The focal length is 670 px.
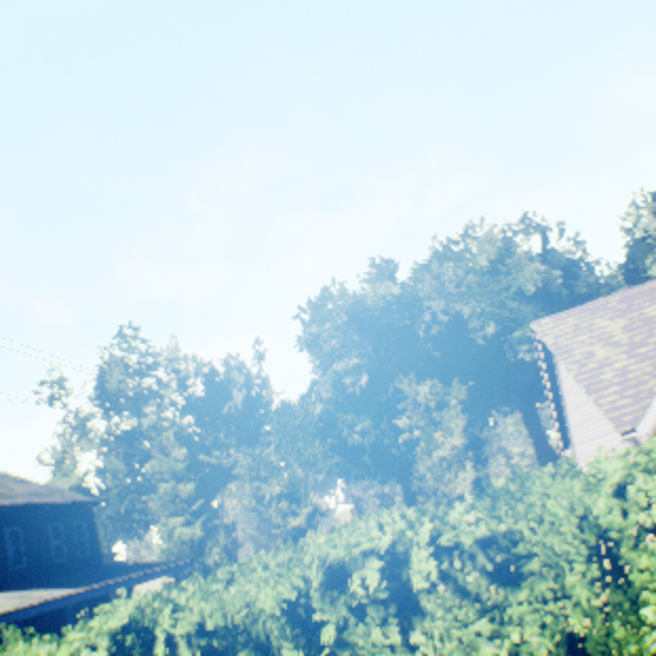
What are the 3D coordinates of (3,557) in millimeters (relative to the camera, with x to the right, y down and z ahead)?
(-12383, 8754, 25513)

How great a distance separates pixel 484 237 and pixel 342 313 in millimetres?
18556

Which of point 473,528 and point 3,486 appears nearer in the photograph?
point 473,528

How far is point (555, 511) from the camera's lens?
26.7ft

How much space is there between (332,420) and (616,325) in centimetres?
3629

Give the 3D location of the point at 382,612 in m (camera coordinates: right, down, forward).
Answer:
(0.66, 3.53, 8.49)

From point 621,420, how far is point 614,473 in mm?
10666

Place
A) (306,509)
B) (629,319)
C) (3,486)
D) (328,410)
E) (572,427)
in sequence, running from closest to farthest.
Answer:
(629,319), (572,427), (3,486), (306,509), (328,410)

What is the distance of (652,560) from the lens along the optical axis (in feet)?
26.4

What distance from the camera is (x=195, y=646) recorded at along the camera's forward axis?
338 inches

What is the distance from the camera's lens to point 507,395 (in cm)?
7148

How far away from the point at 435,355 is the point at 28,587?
42112 mm

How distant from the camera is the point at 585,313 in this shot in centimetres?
2323

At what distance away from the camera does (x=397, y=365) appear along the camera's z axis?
2369 inches

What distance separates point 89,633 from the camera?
29.7 ft

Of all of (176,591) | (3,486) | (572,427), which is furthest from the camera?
(3,486)

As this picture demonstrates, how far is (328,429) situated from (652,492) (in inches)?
1963

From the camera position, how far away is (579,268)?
72426 millimetres

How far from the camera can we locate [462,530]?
8.35 m

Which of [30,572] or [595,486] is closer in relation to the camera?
[595,486]

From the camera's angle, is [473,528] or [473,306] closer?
[473,528]

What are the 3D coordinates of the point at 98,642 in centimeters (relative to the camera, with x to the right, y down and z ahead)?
(-305, 416, 895)

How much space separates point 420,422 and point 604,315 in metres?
12.2
